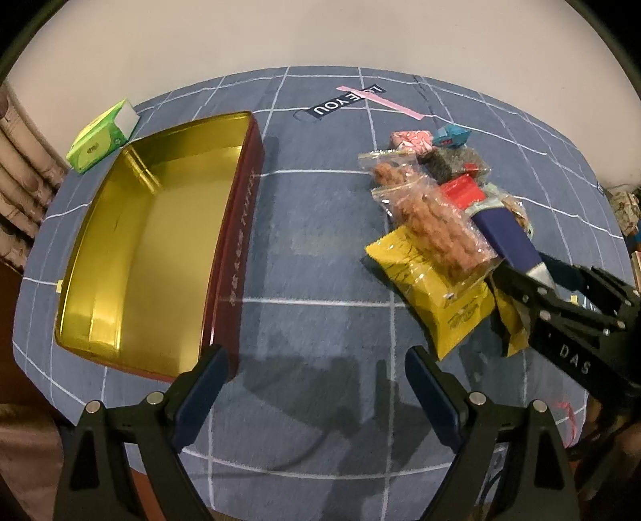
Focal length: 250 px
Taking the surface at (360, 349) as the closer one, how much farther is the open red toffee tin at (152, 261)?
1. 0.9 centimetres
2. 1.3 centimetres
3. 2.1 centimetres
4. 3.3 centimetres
4
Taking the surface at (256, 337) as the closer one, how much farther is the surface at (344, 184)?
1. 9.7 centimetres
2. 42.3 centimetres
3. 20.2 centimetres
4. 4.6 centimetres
4
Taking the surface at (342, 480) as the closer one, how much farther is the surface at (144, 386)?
2.7 centimetres
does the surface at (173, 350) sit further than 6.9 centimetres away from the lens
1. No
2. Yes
2
